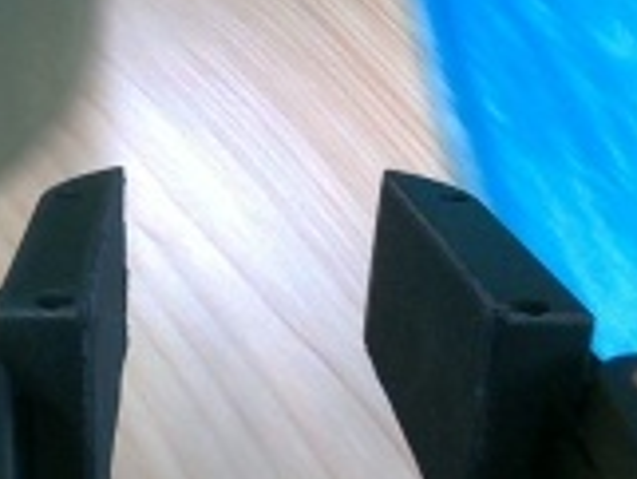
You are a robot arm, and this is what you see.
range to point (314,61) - 0.222m.
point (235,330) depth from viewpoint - 0.184m.
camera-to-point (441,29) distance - 0.236m.
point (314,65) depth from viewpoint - 0.221m.
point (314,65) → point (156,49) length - 0.041m.
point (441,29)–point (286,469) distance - 0.125m.
